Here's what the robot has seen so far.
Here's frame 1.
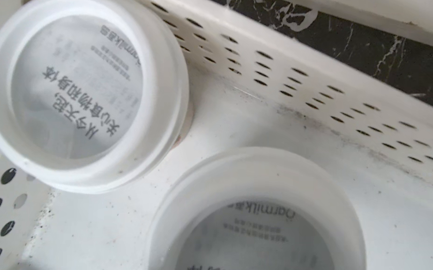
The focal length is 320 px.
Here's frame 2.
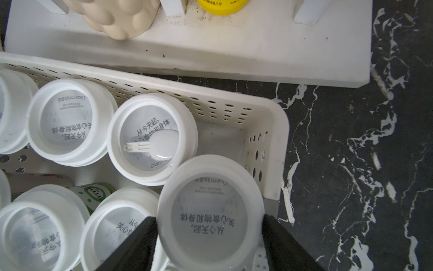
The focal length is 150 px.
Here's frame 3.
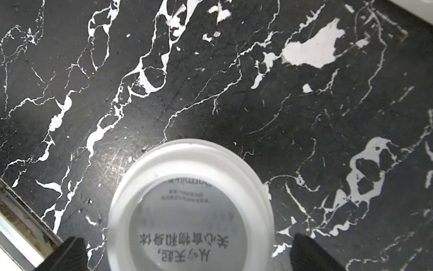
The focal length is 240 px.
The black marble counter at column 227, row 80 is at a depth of 16.9 cm.
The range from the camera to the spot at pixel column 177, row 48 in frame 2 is 18.8 cm.
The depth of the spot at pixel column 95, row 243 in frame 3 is 18.0 cm.
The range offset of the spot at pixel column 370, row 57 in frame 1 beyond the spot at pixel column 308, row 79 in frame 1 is 5.9 cm.
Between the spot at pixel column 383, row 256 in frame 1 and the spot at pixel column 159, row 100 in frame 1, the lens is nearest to the spot at pixel column 159, row 100 in frame 1.
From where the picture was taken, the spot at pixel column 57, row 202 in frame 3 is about 17.8 cm away.
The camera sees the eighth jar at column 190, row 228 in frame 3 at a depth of 10.9 cm.
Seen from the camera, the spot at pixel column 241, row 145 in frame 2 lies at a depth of 18.8 cm.
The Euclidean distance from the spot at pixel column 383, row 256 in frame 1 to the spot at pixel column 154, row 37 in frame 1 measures 16.5 cm.
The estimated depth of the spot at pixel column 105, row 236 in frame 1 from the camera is 19.7 cm.
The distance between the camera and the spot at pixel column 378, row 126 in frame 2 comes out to 18.0 cm.
